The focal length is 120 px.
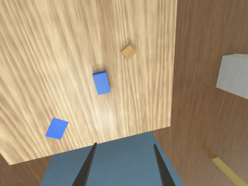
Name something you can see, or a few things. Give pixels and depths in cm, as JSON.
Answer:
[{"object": "block", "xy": [101, 82], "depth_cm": 37.5}, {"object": "card", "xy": [56, 128], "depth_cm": 43.3}]

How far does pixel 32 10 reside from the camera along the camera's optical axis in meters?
0.296

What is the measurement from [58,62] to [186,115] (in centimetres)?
153.3

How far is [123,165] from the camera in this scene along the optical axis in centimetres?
65.5

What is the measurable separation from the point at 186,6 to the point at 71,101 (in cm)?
119.3

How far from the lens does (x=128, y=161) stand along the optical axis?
2.220 feet

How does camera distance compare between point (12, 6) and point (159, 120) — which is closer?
point (12, 6)

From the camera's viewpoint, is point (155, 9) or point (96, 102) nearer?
point (155, 9)

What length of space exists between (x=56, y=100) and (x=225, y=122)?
6.992 ft

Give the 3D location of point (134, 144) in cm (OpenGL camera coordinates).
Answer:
(7.0, -33.8, -77.7)

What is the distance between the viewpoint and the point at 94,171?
2.124 ft

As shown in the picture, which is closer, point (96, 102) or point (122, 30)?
point (122, 30)

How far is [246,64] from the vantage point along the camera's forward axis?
1060mm

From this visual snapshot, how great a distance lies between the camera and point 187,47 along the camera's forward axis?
1141 millimetres

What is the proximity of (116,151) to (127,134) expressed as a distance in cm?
30.2

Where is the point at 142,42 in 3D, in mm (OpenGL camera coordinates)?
(60, 160, -380)

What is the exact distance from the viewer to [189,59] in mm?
1192

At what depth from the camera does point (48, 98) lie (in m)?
0.386
